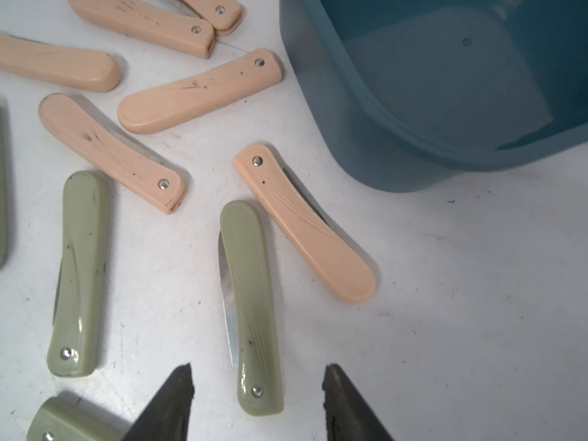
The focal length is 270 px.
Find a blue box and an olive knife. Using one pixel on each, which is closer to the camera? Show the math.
Blue box: pixel (468, 87), depth ≈ 16.6 cm
Olive knife: pixel (251, 301), depth ≈ 13.8 cm
Compare the depths: 13.8 < 16.6
Answer: olive knife
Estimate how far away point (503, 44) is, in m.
0.172
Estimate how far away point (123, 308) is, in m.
0.144
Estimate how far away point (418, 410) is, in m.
0.134
